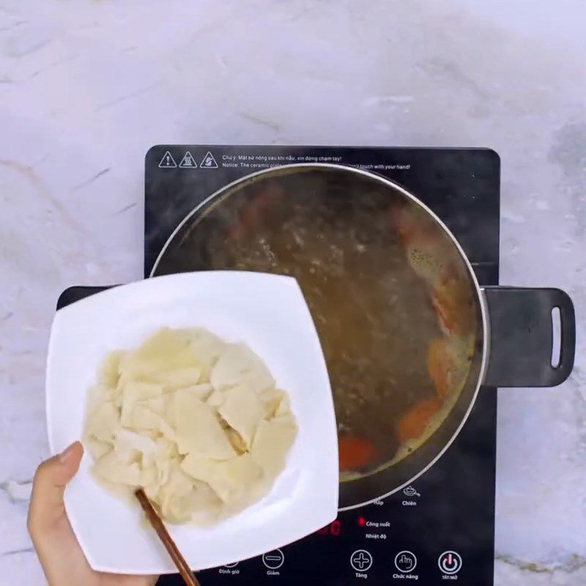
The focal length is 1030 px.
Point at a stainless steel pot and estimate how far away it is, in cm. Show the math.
Location: (386, 252)
Endpoints: (225, 187), (556, 384)
Size in pixels = √((556 − 225)² + (384 − 187)²) = 385 px
Actual size ≈ 27.3 cm
Distance from the camera = focal length × actual size ÷ size in pixels = 1030 × 27.3 ÷ 385 = 73.0 cm
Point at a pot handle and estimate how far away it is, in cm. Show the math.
Location: (528, 336)
Endpoints: (527, 288), (529, 386)
Size in pixels = √((529 − 527)² + (386 − 288)²) = 98 px
Actual size ≈ 6.9 cm
Distance from the camera = focal length × actual size ÷ size in pixels = 1030 × 6.9 ÷ 98 = 72.5 cm
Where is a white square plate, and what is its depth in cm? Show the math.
Location: (233, 321)
Endpoints: (180, 275), (217, 565)
Size in pixels = √((217 − 180)² + (565 − 275)²) = 292 px
Actual size ≈ 19.4 cm
Distance from the camera = focal length × actual size ÷ size in pixels = 1030 × 19.4 ÷ 292 = 68.4 cm
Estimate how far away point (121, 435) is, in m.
0.67
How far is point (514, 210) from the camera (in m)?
0.77
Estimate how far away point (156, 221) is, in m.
0.75
